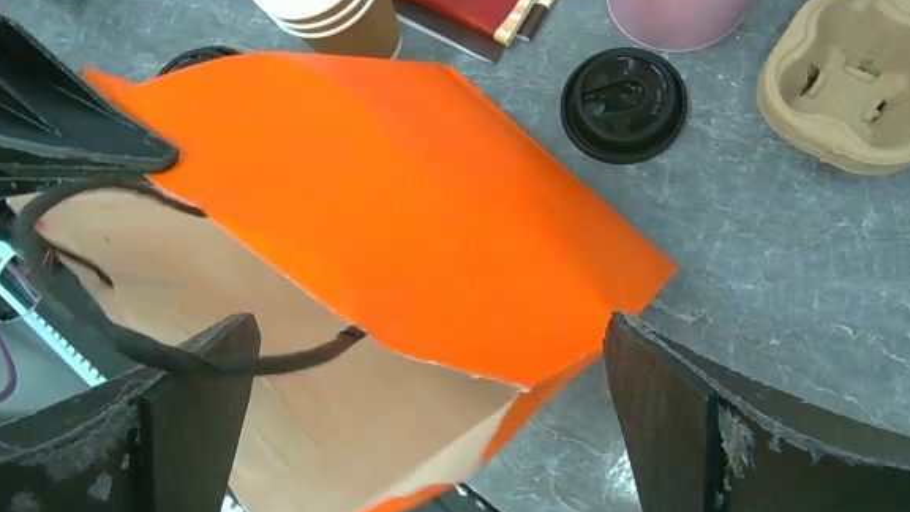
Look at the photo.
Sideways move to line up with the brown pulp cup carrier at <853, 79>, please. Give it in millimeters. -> Maybe 278 mm to the right.
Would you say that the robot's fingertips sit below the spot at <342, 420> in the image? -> Nope.
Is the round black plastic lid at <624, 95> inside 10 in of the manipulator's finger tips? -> nope
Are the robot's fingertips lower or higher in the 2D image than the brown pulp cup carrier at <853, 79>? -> In the 2D image, the robot's fingertips appear lower than the brown pulp cup carrier at <853, 79>.
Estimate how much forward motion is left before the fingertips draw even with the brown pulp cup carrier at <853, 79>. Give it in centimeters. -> Close to 25.9 cm.
